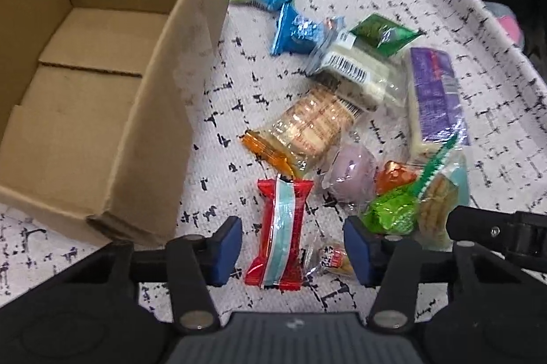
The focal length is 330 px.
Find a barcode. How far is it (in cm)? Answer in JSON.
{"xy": [350, 70], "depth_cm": 21.9}
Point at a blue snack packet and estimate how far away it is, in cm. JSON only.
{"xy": [298, 34], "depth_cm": 24.7}
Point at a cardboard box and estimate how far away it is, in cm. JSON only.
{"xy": [76, 66], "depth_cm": 20.9}
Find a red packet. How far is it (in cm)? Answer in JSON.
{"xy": [276, 266], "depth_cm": 17.9}
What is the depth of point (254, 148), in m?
0.216
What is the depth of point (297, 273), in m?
0.186
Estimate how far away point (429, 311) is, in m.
0.196
